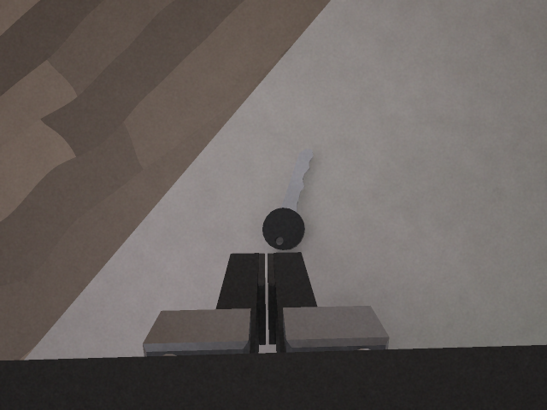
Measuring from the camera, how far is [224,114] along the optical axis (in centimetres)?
15.8

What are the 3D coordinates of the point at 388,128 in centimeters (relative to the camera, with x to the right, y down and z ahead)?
(5.4, -3.6, 13.8)

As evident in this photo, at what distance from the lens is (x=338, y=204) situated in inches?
5.35

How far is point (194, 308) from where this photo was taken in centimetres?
14.1

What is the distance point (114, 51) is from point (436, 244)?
20.9cm

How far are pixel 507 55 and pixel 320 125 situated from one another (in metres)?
0.09

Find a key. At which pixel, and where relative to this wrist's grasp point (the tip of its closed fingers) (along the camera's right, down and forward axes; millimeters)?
(288,214), offset (10, -24, 24)

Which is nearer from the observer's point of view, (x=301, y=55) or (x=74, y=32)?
(x=301, y=55)

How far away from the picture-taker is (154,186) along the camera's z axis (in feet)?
0.52

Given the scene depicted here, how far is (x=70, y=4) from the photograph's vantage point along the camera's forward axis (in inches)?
7.78

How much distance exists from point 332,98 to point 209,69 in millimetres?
71

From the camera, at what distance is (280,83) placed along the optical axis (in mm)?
153

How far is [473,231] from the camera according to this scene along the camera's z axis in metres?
0.12

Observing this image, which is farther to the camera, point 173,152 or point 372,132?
point 173,152

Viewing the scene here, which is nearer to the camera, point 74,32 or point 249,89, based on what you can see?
point 249,89

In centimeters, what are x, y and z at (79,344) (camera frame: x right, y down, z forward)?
(-9.8, 7.1, 14.9)

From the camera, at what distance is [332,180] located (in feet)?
0.45

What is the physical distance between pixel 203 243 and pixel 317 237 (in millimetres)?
56
